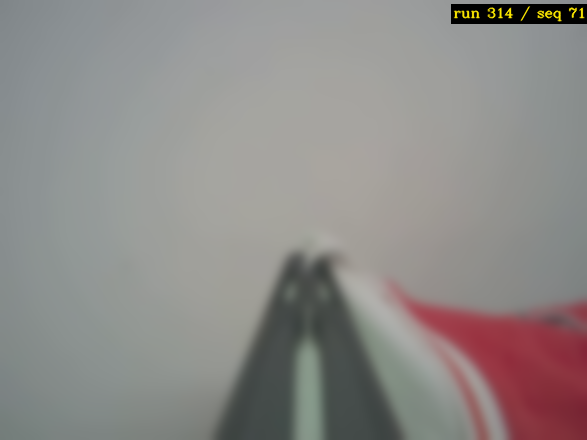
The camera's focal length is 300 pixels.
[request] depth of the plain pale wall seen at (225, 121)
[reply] 321 millimeters.
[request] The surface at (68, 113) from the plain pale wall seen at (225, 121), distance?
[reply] 150 millimeters.
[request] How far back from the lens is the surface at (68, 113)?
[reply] 299 millimeters.
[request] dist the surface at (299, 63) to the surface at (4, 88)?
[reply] 286 millimeters.
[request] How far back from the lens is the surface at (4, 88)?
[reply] 285 millimeters.
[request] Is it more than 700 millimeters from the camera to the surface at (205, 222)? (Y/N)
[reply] N.
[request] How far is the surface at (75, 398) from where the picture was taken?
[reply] 400 millimeters.
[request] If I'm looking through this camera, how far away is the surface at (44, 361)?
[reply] 382 millimeters.
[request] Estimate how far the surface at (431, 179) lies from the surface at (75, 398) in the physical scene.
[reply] 559 millimeters.
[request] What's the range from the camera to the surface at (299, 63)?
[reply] 336 millimeters.
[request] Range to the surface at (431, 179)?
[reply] 374 millimeters.
